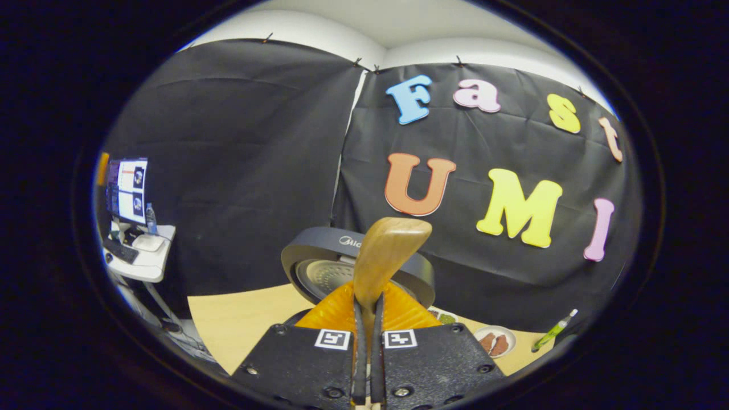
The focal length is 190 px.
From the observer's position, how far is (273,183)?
937mm

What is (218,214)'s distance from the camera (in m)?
0.796

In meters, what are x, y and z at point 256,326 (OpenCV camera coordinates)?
(-0.280, 0.344, 0.304)

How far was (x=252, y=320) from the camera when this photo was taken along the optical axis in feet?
1.052

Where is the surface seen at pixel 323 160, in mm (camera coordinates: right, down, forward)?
(-208, -270, 859)

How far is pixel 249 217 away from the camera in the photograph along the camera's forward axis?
3.152 ft

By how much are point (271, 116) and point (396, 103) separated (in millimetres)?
746

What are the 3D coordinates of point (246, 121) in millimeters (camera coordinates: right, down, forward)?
(-695, -573, 774)

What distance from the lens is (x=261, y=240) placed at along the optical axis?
3.353 feet

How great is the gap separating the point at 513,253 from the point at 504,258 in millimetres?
46

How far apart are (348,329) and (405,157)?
32.17 inches

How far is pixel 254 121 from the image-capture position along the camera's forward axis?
2.651ft

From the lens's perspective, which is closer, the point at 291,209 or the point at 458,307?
the point at 458,307

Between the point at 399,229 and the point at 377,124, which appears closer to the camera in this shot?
the point at 399,229

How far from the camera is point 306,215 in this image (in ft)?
2.995

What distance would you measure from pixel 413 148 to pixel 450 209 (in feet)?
1.173

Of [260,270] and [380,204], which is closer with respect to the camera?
[380,204]

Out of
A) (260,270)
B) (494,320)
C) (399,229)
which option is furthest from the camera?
(260,270)

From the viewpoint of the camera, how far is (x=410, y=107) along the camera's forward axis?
30.61 inches

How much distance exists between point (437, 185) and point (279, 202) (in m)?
0.817

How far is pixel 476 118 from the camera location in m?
0.626

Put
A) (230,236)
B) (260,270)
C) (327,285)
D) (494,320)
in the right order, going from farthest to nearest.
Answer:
1. (260,270)
2. (230,236)
3. (494,320)
4. (327,285)

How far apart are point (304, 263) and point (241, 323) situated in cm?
35.2
